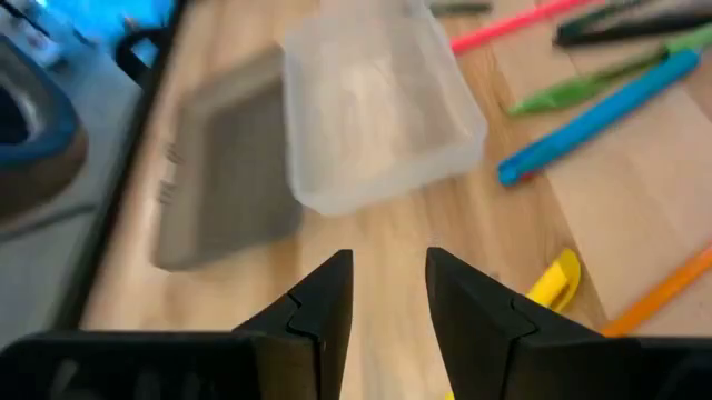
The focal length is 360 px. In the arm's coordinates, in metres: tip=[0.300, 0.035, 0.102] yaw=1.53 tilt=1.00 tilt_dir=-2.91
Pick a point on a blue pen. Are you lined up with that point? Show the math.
Blue pen: at (545, 150)
Where the gripper would land, going straight down: (458, 347)
Gap right in the image ~ 0.072 m
Gap up in the image ~ 0.104 m
Image right, in the arm's axes = (cos(yaw), sin(yaw)) = (cos(1.53), sin(1.53)) = (0.041, 0.999)
Image up, in the arm's axes = (-sin(yaw), cos(yaw)) = (-0.999, 0.041)
Move = gap right * image right + gap up * image up = 0.072 * (0.041, 0.999) + 0.104 * (-0.999, 0.041) = (-0.101, 0.076) m
Goal = tip + move = (0.300, 0.035) + (-0.101, 0.076) = (0.199, 0.111) m
Distance to move = sqrt((-0.101)**2 + 0.076**2) = 0.126 m
Lined up (within 0.02 m)? 0.126 >= 0.02, so no
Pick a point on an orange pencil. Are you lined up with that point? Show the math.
Orange pencil: at (688, 272)
Where the gripper would land, going straight down: (458, 347)
Gap right in the image ~ 0.113 m
Gap up in the image ~ 0.024 m
Image right, in the arm's axes = (cos(yaw), sin(yaw)) = (cos(1.53), sin(1.53)) = (0.041, 0.999)
Image up, in the arm's axes = (-sin(yaw), cos(yaw)) = (-0.999, 0.041)
Move = gap right * image right + gap up * image up = 0.113 * (0.041, 0.999) + 0.024 * (-0.999, 0.041) = (-0.019, 0.114) m
Goal = tip + move = (0.300, 0.035) + (-0.019, 0.114) = (0.281, 0.149) m
Distance to move = sqrt((-0.019)**2 + 0.114**2) = 0.116 m
Lined up (within 0.02 m)? 0.116 >= 0.02, so no
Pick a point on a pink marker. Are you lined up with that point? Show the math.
Pink marker: at (510, 23)
Where the gripper would land, going straight down: (458, 347)
Gap right in the image ~ 0.081 m
Gap up in the image ~ 0.238 m
Image right, in the arm's axes = (cos(yaw), sin(yaw)) = (cos(1.53), sin(1.53)) = (0.041, 0.999)
Image up, in the arm's axes = (-sin(yaw), cos(yaw)) = (-0.999, 0.041)
Move = gap right * image right + gap up * image up = 0.081 * (0.041, 0.999) + 0.238 * (-0.999, 0.041) = (-0.234, 0.091) m
Goal = tip + move = (0.300, 0.035) + (-0.234, 0.091) = (0.066, 0.126) m
Distance to move = sqrt((-0.234)**2 + 0.091**2) = 0.251 m
Lined up (within 0.02 m)? 0.251 >= 0.02, so no
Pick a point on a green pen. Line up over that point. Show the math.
Green pen: at (564, 95)
Where the gripper would land, going straight down: (458, 347)
Gap right in the image ~ 0.095 m
Gap up in the image ~ 0.147 m
Image right, in the arm's axes = (cos(yaw), sin(yaw)) = (cos(1.53), sin(1.53)) = (0.041, 0.999)
Image up, in the arm's axes = (-sin(yaw), cos(yaw)) = (-0.999, 0.041)
Move = gap right * image right + gap up * image up = 0.095 * (0.041, 0.999) + 0.147 * (-0.999, 0.041) = (-0.143, 0.101) m
Goal = tip + move = (0.300, 0.035) + (-0.143, 0.101) = (0.157, 0.136) m
Distance to move = sqrt((-0.143)**2 + 0.101**2) = 0.175 m
Lined up before the move (within 0.02 m)? 0.175 >= 0.02, so no
